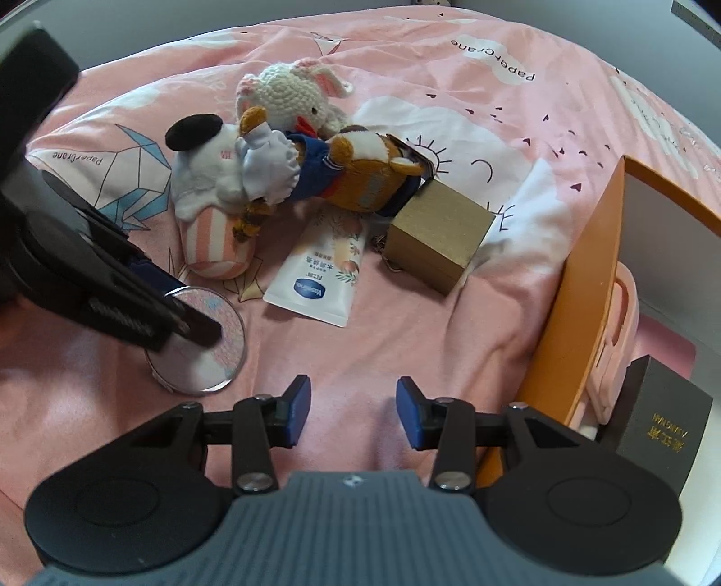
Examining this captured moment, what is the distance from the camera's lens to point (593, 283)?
5.31 inches

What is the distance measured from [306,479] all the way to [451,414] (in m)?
0.049

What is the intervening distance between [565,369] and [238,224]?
20.4 centimetres

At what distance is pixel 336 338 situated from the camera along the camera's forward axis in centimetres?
21.2

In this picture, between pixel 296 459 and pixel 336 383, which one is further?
pixel 336 383

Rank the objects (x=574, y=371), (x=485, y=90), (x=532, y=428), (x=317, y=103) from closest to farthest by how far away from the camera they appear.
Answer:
(x=532, y=428) < (x=574, y=371) < (x=317, y=103) < (x=485, y=90)

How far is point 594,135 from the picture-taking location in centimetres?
32.1

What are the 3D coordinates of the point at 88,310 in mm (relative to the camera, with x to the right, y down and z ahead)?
(-99, 2, 96)

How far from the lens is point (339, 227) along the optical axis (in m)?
0.245

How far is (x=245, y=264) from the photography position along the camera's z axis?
0.221 m

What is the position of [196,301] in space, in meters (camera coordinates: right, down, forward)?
(-0.105, -0.002, 0.205)

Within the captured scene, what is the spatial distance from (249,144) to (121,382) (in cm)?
16.7

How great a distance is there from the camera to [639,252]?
17.4cm

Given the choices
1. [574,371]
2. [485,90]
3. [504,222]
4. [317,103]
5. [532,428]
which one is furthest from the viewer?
[485,90]

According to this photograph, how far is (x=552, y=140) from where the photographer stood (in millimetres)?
310

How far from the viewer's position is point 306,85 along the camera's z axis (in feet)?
0.602

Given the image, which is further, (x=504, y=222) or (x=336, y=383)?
(x=504, y=222)

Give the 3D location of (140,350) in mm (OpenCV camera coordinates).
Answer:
(-144, 31, 191)

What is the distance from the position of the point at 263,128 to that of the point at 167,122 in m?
0.114

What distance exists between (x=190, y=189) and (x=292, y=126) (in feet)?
0.257

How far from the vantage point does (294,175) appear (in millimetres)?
184

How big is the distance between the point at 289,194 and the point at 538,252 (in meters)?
0.177
